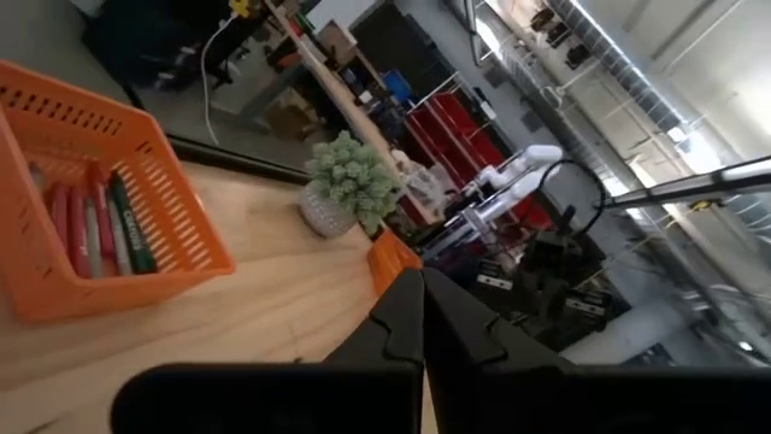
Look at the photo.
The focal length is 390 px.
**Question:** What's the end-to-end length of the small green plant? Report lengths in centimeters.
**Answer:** 15.0

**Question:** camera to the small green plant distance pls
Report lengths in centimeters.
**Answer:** 55.0

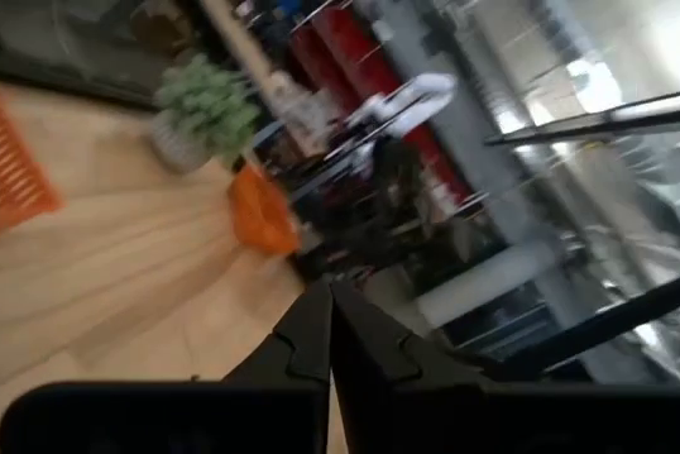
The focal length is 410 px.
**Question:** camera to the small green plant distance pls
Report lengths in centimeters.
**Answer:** 54.0

